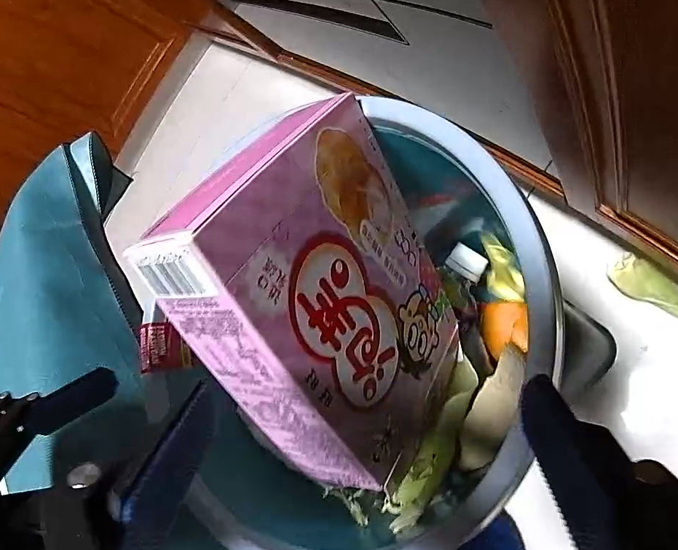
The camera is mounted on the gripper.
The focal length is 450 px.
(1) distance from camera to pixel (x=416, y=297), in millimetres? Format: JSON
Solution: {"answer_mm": 225}
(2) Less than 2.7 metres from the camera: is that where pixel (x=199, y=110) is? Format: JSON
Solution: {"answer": true}
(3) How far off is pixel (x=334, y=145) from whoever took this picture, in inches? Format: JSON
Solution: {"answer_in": 7.0}
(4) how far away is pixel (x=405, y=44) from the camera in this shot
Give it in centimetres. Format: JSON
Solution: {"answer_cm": 35.4}
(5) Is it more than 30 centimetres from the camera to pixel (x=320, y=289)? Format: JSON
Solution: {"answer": false}
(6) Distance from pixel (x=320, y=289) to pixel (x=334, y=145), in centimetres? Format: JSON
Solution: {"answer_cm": 6.0}
